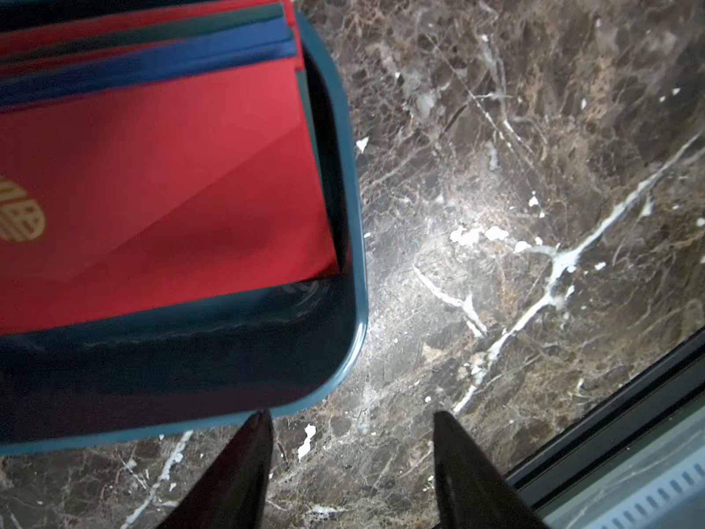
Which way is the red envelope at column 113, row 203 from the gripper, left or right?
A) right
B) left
B
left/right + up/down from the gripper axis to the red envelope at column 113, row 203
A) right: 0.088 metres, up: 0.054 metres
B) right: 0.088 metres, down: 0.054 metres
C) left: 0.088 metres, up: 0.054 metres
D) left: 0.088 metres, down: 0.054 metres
C
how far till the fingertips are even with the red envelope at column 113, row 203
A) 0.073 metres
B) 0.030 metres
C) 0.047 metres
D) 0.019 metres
C
